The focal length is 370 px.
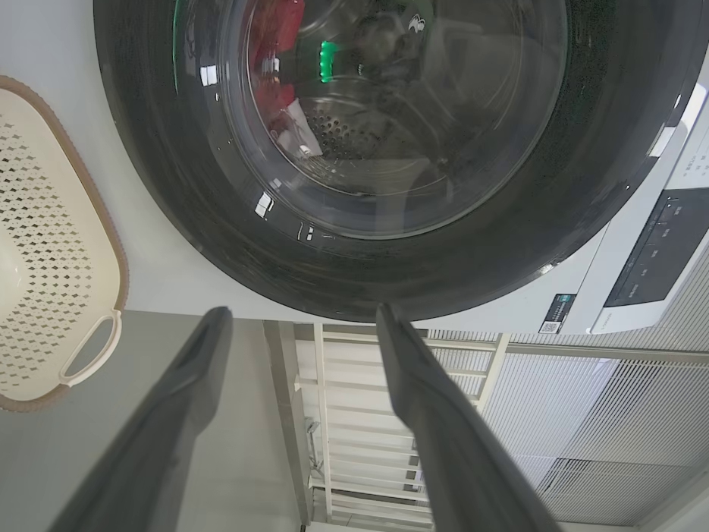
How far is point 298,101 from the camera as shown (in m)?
0.42

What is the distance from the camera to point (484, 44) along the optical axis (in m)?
0.33

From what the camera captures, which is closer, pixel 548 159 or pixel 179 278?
pixel 548 159

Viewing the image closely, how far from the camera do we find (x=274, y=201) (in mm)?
383

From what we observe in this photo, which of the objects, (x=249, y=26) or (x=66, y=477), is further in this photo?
(x=66, y=477)

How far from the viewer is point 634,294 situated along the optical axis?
0.46m

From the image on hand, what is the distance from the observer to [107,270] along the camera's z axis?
434 millimetres

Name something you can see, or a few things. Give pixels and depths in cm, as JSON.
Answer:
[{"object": "dark control panel", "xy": [668, 245], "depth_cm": 42.2}]

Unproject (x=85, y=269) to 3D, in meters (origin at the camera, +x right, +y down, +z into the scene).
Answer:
(-0.346, 0.005, 0.430)

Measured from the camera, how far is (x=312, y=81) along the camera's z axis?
40.6 centimetres

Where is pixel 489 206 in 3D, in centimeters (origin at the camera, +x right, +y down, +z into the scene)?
(12.6, -5.7, 36.7)

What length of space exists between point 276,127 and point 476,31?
0.23m

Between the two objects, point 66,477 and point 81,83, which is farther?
point 66,477

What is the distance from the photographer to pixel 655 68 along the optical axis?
0.28 m

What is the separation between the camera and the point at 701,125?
1.103 ft

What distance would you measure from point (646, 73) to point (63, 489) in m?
0.84

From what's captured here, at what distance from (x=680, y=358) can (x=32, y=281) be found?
2.02 meters

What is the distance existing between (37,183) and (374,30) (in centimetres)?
40.5
